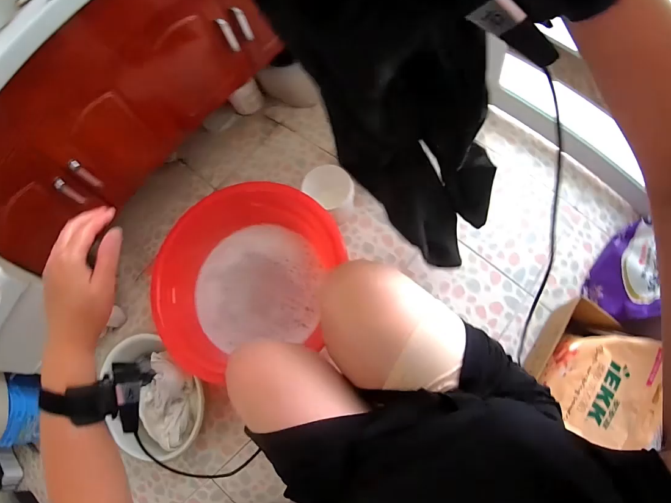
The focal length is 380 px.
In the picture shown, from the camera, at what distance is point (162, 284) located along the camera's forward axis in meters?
0.867

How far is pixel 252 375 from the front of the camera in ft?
1.636

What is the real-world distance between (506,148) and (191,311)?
0.998 meters

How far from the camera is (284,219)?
2.820 ft

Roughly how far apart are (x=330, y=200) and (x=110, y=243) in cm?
70.7

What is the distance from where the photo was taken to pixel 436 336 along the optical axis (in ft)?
1.549

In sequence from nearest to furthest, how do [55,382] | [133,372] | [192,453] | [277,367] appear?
[55,382], [133,372], [277,367], [192,453]

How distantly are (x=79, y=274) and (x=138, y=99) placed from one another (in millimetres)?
576

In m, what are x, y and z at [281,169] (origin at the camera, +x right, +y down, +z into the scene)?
(-0.166, -0.256, 1.145)

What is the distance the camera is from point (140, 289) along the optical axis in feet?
3.483

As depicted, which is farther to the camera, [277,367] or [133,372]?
[277,367]

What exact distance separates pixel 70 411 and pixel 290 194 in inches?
26.13

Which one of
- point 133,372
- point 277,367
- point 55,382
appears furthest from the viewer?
point 277,367

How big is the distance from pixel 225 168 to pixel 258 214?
401 mm

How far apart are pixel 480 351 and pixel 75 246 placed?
0.492 meters

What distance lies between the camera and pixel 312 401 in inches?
18.02

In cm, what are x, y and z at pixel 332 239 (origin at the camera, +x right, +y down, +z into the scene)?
(-0.7, -2.7, 83.6)

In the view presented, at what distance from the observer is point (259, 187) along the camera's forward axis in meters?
0.848

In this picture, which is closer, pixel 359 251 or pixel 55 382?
pixel 55 382

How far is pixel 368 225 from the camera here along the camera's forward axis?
3.324 ft

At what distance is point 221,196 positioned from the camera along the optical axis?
2.793ft

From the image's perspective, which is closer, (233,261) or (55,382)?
(55,382)

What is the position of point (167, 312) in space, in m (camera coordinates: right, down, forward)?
(-0.413, 0.155, 0.853)
